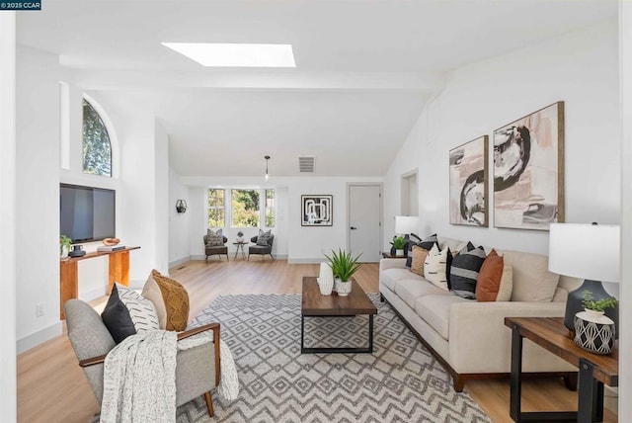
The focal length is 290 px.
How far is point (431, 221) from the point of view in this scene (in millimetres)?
4617

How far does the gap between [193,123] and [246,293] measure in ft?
10.2

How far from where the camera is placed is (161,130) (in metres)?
5.12

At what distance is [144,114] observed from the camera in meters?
4.79

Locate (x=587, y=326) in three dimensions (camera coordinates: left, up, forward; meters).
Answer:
(-1.37, -0.58, 1.46)

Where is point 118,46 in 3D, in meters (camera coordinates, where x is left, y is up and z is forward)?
(2.00, 1.66, 2.93)

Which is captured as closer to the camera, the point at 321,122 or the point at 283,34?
the point at 283,34

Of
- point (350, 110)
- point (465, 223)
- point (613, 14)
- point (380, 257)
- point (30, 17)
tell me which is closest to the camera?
point (613, 14)

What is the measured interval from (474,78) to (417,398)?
10.9ft

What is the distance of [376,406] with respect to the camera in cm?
190

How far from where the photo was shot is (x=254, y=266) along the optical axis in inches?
271

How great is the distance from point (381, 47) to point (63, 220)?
4.33 metres

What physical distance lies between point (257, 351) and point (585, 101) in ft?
10.8

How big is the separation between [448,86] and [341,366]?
361cm

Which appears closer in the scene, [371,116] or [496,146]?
[496,146]

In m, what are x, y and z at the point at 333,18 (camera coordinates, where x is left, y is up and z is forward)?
(-0.14, 1.61, 2.42)

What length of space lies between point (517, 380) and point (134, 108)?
576 cm

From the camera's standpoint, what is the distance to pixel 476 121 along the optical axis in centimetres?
336

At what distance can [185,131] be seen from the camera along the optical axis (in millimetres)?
5414

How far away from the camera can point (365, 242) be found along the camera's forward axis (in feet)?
24.0

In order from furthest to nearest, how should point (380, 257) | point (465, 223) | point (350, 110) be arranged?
point (380, 257) > point (350, 110) > point (465, 223)

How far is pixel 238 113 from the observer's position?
4.98 metres

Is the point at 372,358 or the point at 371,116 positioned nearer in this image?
the point at 372,358
